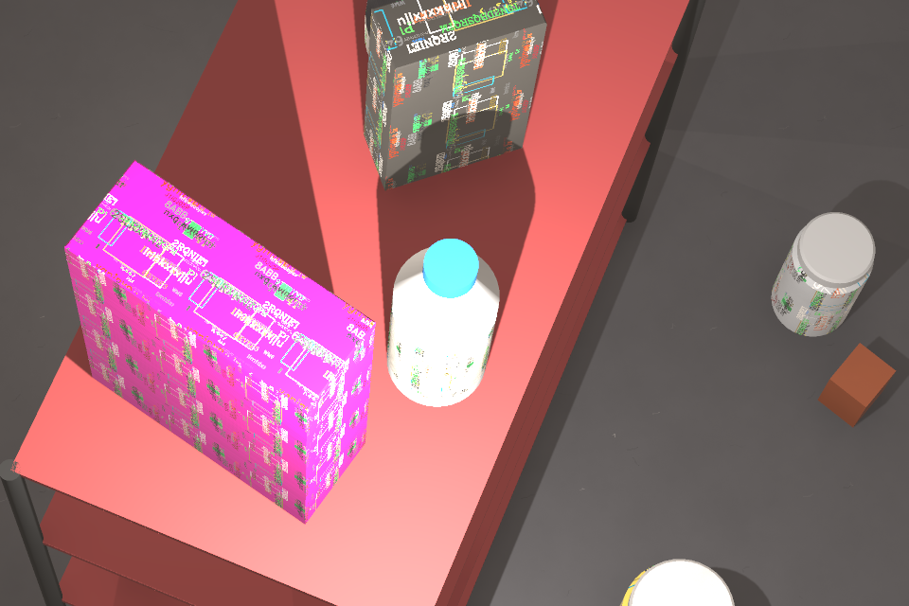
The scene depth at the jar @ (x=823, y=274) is 7 feet.
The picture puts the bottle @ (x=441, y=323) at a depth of 5 feet.
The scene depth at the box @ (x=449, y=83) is 5 feet.
